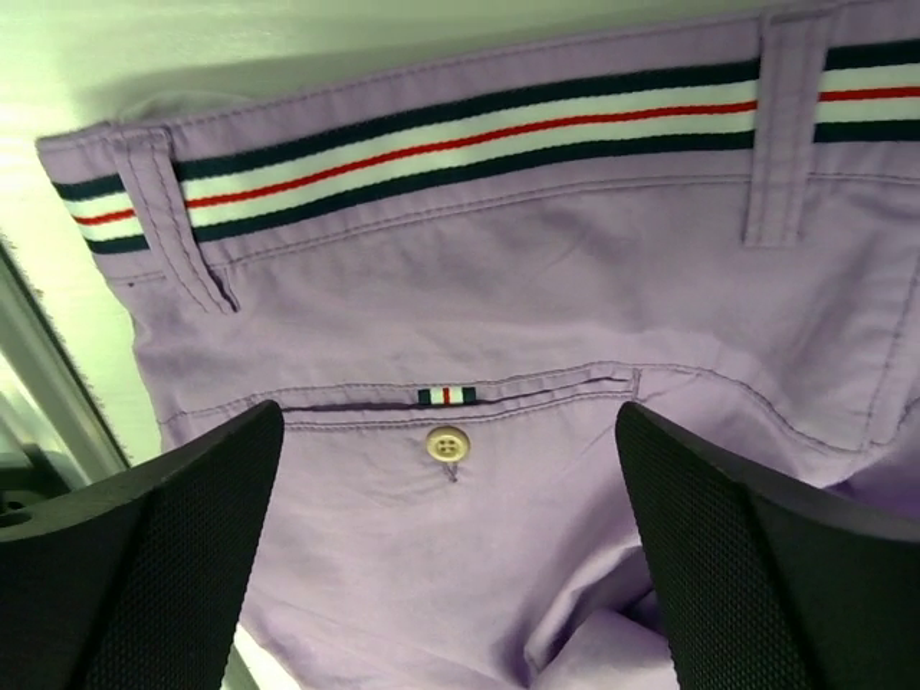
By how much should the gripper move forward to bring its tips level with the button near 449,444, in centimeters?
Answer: Looks like 2.5cm.
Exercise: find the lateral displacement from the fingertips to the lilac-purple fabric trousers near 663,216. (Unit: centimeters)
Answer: It comes to 6.2cm right.
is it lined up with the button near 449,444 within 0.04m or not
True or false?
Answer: false
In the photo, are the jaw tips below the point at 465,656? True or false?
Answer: False.
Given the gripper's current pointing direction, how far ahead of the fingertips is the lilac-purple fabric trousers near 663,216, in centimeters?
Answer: Close to 5.2cm.
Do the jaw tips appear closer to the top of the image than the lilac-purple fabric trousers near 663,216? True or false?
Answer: False.
